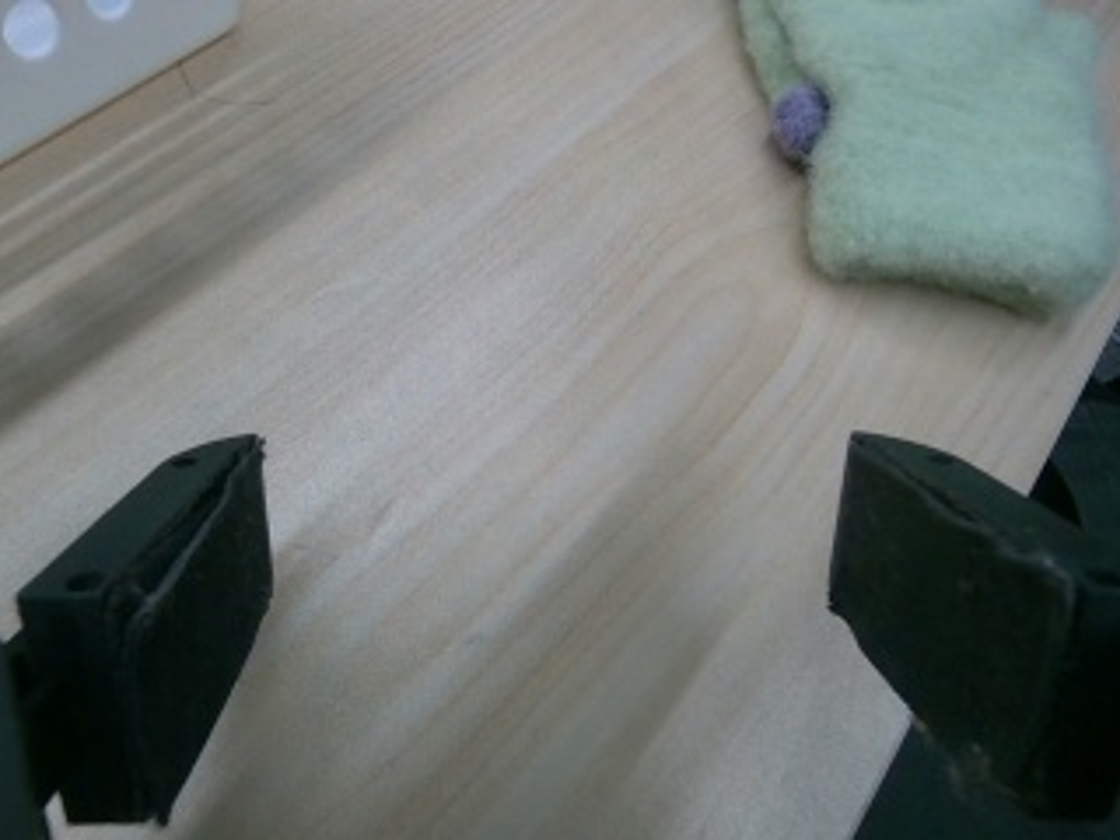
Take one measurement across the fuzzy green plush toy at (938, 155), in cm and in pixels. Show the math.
Real size ≈ 6.5 cm
Opposite edges: (789, 155), (1104, 155)
Size in pixels = 1104 - 789 = 315 px
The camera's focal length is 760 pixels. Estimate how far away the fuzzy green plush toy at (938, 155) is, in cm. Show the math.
Distance from the camera = focal length · real size / size in pixels = 760 · 6.5 / 315 = 15.7 cm
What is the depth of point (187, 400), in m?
0.12
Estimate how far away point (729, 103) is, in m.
0.17
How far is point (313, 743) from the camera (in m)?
0.10
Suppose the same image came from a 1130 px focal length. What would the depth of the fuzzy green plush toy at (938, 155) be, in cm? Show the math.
Distance from the camera = focal length · real size / size in pixels = 1130 · 6.5 / 315 = 23.3 cm
